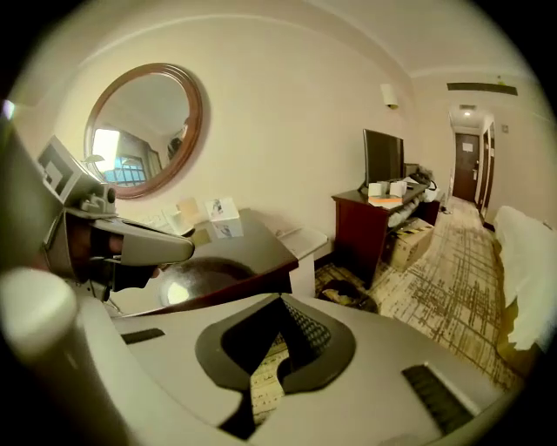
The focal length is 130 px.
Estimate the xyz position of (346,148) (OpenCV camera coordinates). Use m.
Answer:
(0.549, -0.624, 0.907)

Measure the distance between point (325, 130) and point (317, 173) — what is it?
0.332m

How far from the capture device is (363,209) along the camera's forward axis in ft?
2.494

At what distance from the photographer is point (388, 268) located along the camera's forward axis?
99.6cm

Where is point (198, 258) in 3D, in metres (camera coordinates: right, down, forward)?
(-0.247, 0.101, 0.364)

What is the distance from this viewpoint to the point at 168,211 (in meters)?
0.597

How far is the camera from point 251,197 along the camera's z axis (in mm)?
756

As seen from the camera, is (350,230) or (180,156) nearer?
(180,156)

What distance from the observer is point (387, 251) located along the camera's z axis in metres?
1.013

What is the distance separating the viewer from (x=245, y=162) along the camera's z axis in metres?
0.683

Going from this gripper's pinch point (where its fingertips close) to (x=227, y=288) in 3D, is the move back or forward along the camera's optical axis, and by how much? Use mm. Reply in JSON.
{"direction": "forward", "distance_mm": 145}

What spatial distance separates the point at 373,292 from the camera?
843 millimetres

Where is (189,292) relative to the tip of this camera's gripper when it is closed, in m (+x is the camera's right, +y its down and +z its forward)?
(-0.196, 0.098, 0.139)

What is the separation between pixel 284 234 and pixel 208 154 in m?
0.635

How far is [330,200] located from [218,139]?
86.5 centimetres

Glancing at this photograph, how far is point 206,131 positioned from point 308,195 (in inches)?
29.09

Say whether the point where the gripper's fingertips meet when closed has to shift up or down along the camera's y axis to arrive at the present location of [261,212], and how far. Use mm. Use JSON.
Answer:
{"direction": "up", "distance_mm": 136}

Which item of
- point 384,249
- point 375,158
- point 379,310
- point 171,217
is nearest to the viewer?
point 171,217

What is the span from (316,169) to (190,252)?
0.918 m

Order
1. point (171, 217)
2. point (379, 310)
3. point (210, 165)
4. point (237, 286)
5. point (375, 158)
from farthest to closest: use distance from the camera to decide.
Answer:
point (375, 158) → point (379, 310) → point (210, 165) → point (171, 217) → point (237, 286)

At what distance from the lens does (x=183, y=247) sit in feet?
0.398

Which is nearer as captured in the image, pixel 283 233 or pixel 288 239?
pixel 288 239

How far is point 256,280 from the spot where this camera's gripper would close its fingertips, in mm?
183

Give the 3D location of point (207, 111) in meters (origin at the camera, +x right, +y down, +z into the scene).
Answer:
(-0.377, -0.605, 0.513)

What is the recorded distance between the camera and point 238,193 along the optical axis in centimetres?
72.3

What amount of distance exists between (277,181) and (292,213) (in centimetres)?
24.5

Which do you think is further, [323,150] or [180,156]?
[323,150]
